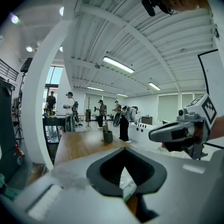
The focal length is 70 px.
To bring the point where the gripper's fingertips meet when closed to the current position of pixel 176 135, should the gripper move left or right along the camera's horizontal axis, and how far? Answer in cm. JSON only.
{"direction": "right", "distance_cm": 10.0}

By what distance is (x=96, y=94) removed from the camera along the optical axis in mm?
5244

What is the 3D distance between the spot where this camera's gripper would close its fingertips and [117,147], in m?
0.495

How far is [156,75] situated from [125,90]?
2512 millimetres

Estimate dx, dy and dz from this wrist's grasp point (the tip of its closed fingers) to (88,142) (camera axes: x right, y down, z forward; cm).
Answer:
(-25.9, 23.6, 50.4)

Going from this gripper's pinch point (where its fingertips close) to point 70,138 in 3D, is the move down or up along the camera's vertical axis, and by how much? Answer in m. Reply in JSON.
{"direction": "down", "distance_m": 0.222}

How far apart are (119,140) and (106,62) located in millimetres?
2718

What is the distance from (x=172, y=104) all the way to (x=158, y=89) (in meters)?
1.526

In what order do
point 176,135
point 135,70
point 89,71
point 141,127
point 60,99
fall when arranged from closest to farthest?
point 176,135, point 141,127, point 135,70, point 89,71, point 60,99

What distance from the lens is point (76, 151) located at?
0.435m

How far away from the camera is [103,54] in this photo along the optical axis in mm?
1721

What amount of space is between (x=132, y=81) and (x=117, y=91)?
1.843m

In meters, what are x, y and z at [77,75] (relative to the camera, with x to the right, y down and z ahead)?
(-2.018, -2.079, 3.346)

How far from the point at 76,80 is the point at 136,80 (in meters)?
3.619

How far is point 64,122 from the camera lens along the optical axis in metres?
1.177

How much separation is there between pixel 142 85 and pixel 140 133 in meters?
2.857

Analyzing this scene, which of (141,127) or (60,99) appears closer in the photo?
(141,127)

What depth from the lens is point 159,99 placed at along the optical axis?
3.947 m

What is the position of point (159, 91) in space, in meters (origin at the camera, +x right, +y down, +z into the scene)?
(3.219, -1.421, 3.791)

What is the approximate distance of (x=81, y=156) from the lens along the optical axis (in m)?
0.385

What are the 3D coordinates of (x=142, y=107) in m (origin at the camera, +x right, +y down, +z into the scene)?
(2.407, -0.341, 4.890)

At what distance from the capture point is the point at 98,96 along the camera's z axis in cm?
533.6

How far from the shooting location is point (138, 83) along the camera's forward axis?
11.112ft

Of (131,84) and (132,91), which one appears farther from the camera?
(132,91)

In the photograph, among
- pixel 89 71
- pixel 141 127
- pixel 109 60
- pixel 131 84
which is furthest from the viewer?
pixel 131 84

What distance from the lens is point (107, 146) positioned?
1.794 feet

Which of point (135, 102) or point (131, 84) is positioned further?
point (135, 102)
